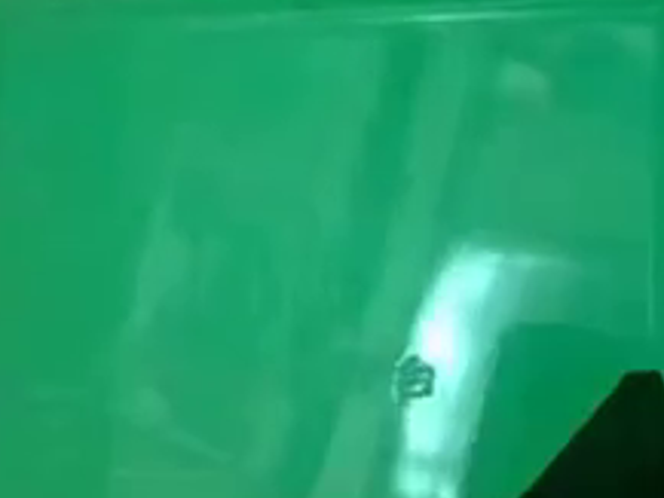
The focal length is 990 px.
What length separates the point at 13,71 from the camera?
0.244 meters

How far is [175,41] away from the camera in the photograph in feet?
0.736

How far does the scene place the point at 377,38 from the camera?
20.2cm

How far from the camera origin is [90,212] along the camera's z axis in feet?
0.770

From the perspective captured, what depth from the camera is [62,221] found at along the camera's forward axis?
23.8 centimetres
